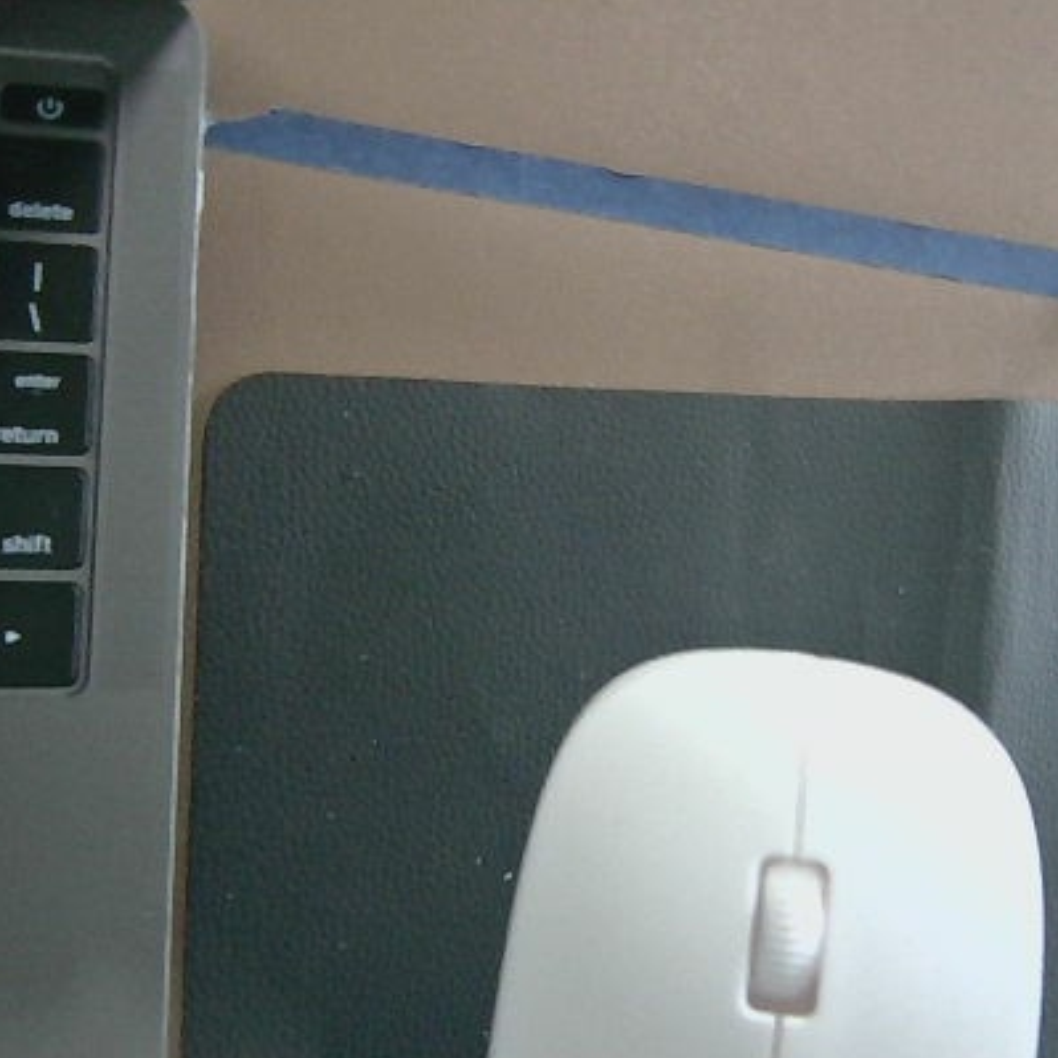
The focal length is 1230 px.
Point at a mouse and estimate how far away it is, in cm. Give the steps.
Position in the image: (767, 1008)
Endpoints: (511, 934), (1041, 956)
Apparent span = sqrt((1041 - 511)^2 + (956 - 934)^2) = 530 px
Actual span ≈ 5.3 cm
Depth = focal length * actual span / apparent span = 1230 * 5.3 / 530 = 12.3 cm
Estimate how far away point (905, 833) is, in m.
0.123
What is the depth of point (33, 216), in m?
0.204
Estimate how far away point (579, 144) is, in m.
0.234
